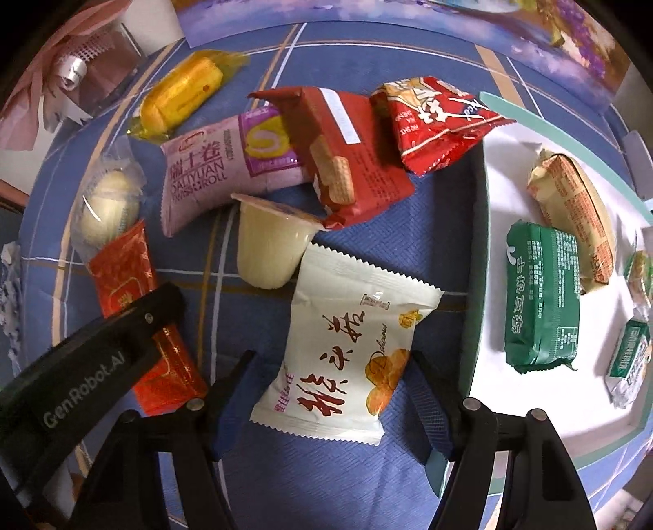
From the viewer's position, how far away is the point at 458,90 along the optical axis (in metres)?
0.080

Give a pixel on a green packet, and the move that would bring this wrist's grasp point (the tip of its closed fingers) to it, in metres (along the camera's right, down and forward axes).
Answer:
(543, 294), offset (0.100, -0.033, -0.042)

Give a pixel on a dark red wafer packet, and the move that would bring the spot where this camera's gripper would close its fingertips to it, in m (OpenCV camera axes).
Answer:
(347, 155), offset (0.006, -0.089, -0.038)

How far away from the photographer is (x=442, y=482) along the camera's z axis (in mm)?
79

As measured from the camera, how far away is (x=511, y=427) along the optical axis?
5.8 cm

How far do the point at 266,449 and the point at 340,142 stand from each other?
159mm

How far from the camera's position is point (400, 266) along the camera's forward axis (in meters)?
0.123

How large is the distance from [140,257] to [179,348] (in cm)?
5.7

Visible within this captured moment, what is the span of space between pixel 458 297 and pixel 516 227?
5.1cm

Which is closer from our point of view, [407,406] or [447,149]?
[447,149]

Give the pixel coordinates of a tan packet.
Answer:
[571,204]

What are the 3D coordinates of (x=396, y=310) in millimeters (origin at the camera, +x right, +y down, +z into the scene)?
(28, 10, 106)

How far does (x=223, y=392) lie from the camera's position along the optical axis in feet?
0.261

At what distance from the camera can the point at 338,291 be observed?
109mm

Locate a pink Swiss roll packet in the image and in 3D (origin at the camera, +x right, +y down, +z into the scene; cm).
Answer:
(208, 175), at (-6.0, -5.5, 10.5)

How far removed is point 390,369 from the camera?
0.102 metres

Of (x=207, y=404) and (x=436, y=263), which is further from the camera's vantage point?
(x=436, y=263)

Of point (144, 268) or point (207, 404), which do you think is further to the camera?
point (144, 268)

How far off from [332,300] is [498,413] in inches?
3.26

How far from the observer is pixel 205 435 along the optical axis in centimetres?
6.0

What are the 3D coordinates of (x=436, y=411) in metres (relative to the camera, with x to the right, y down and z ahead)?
(0.037, 0.043, 0.074)
